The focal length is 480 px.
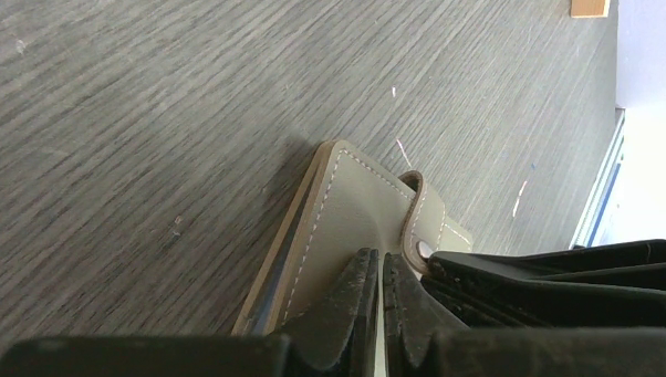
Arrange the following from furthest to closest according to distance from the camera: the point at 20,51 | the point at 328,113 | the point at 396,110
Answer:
the point at 396,110, the point at 328,113, the point at 20,51

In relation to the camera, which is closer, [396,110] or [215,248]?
[215,248]

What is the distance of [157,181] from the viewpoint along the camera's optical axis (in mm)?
110

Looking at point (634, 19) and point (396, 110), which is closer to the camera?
point (396, 110)

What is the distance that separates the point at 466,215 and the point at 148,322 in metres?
0.169

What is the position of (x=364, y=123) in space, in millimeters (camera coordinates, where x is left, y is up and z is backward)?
(-11, 22, -164)

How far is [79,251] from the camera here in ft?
0.327

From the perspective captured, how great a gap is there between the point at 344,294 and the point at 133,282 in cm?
4.7

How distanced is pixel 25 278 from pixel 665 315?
0.399 feet

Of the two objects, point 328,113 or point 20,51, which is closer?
point 20,51

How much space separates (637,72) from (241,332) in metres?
0.555

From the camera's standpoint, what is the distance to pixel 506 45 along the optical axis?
24.5 centimetres

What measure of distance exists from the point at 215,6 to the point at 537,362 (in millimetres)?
107

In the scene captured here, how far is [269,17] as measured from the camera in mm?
126

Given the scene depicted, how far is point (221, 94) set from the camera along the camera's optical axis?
0.391 feet

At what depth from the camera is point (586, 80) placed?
15.44 inches

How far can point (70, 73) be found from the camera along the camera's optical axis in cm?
9.4

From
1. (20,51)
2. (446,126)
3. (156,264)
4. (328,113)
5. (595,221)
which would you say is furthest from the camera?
(595,221)

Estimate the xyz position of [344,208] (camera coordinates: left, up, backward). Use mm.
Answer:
(-4, -6, -139)

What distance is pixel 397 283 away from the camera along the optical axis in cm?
10.7

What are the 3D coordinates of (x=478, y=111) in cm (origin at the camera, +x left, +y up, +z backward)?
(-7.2, 3.8, -23.2)

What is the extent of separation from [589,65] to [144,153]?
1.297ft

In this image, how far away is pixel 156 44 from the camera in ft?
0.346
